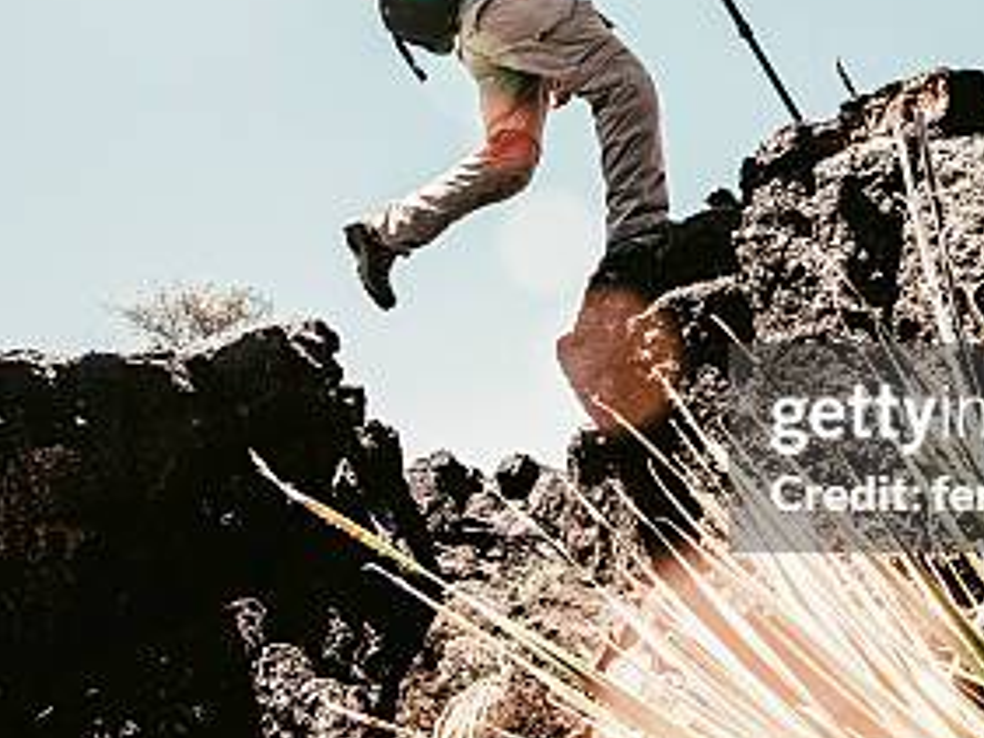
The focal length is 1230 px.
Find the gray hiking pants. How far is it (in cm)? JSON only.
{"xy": [520, 103], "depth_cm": 348.9}
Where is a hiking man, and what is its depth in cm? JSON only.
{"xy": [534, 47], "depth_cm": 330.2}
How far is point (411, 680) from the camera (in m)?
2.538
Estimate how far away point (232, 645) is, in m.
2.412
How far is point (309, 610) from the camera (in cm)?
252.5
